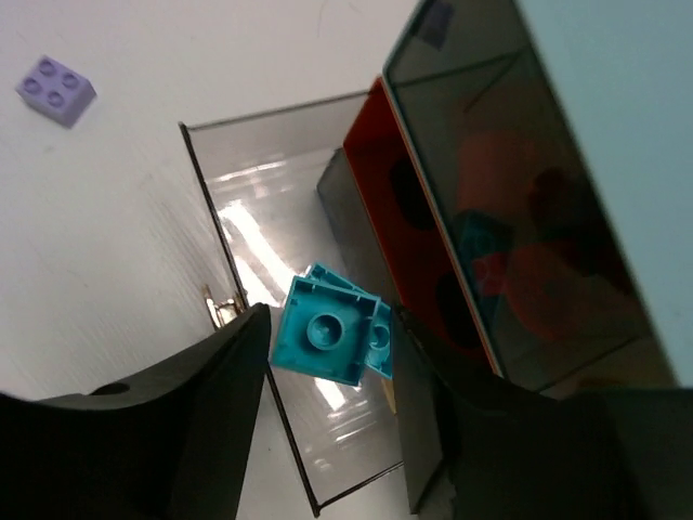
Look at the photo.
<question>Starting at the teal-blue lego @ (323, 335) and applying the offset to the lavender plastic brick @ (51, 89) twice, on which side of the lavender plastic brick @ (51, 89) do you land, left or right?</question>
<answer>left</answer>
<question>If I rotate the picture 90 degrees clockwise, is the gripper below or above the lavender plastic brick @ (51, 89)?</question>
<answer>below</answer>
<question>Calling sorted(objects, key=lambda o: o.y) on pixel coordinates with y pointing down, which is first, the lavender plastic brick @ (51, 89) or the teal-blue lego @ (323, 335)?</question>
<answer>the lavender plastic brick</answer>
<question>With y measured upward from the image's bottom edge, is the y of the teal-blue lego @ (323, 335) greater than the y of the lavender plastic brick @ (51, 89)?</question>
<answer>no</answer>
